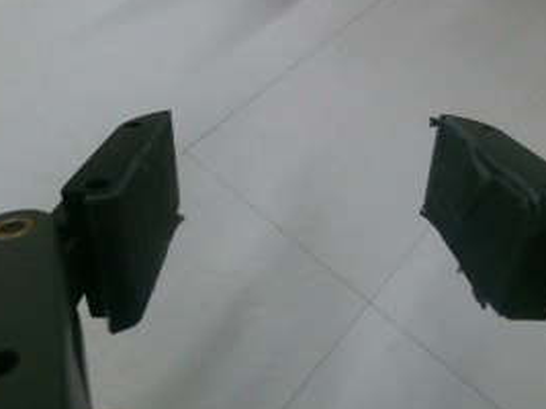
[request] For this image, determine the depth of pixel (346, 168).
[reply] ~0.180 m
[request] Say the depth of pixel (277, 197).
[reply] ~0.172 m
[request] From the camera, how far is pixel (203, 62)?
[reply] ~0.207 m
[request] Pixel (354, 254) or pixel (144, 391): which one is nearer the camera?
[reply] pixel (144, 391)
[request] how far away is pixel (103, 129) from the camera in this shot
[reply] ~0.185 m
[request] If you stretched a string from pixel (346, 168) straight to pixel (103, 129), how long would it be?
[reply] ~0.102 m
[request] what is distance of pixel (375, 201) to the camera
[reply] ~0.173 m
